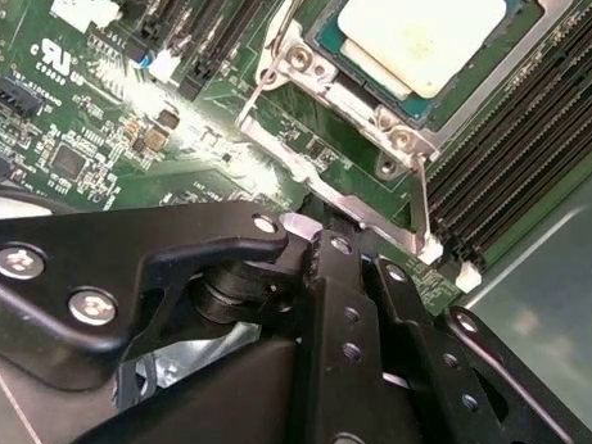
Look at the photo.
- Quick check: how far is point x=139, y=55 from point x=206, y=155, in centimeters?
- 4.5 centimeters.
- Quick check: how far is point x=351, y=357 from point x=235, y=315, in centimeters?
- 3.4 centimeters.
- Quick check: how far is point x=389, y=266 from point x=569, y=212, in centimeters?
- 10.3 centimeters.
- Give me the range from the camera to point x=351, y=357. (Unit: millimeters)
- 82 millimeters.
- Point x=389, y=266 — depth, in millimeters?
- 130 millimeters.
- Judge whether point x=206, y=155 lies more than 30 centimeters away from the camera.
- No.
